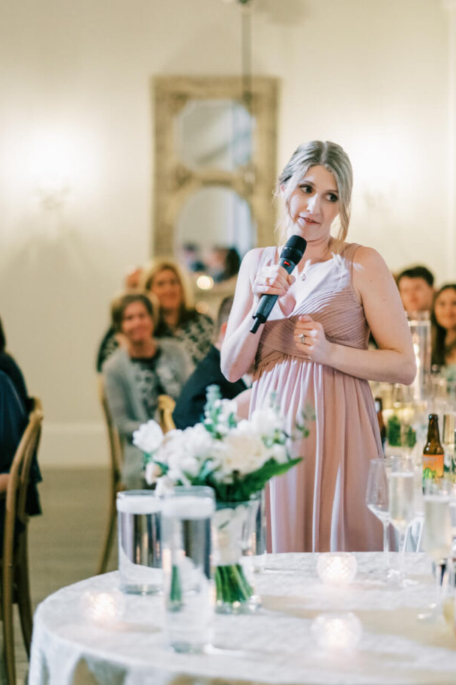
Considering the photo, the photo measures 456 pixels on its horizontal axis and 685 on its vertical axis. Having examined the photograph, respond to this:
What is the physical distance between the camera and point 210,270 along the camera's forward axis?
985 cm

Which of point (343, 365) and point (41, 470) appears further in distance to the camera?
point (41, 470)

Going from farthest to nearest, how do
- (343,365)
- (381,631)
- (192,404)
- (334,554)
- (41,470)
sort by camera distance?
1. (41,470)
2. (192,404)
3. (343,365)
4. (334,554)
5. (381,631)

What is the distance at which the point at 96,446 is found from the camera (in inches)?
382

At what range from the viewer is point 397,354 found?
237cm

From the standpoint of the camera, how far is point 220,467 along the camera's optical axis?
1.61 metres

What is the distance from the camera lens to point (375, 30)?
9.82 m

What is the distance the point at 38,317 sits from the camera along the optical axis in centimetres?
973

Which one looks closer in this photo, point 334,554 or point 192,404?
point 334,554

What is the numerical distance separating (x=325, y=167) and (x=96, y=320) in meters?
7.54

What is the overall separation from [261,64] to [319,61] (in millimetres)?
573

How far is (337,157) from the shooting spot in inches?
94.4

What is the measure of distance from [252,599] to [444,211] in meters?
8.66

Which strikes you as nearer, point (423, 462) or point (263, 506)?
point (263, 506)

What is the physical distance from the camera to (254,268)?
2.51 metres

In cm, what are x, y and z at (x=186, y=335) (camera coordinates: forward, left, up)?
(680, 28, 5)

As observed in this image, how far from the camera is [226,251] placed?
984cm

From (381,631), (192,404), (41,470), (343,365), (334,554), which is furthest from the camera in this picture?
(41,470)

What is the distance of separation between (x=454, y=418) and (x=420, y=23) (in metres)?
7.86

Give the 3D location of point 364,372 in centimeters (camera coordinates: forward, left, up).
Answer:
(240, -33, -7)

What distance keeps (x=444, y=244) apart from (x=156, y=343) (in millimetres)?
5044

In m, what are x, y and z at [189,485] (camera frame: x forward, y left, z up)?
(1.63, 0.06, -0.23)

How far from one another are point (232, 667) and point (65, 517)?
546 cm
